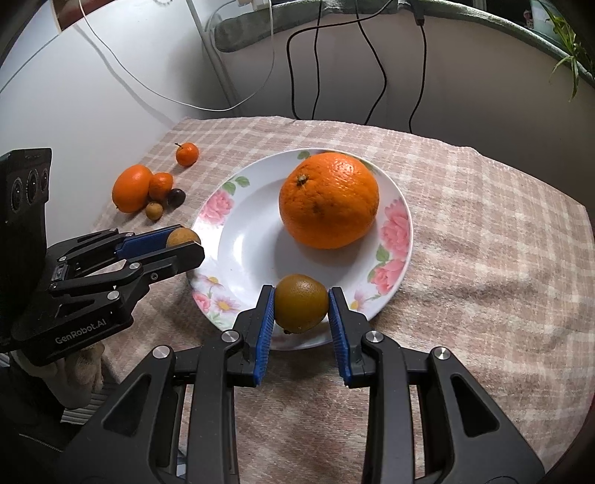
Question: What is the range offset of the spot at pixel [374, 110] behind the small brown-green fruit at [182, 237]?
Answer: Approx. 227 millimeters

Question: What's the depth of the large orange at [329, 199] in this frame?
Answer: Approx. 135 millimeters

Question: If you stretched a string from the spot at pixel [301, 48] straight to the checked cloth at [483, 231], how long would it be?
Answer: Approx. 418 millimeters

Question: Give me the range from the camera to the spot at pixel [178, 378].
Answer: Approx. 62 millimeters

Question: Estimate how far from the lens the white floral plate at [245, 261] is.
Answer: Approx. 188 millimeters

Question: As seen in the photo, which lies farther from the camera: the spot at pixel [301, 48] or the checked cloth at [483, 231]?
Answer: The spot at pixel [301, 48]

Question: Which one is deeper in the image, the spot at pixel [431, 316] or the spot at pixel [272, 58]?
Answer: The spot at pixel [272, 58]

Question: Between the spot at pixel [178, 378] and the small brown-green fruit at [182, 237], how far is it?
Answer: Approx. 104 millimeters

